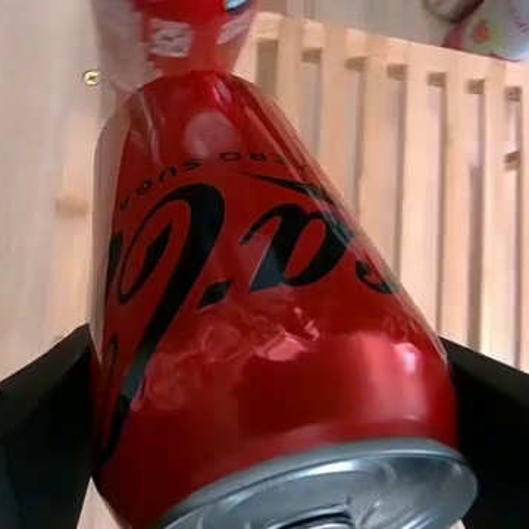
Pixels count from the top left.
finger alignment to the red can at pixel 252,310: 0.3in to the left / 1.0in up.
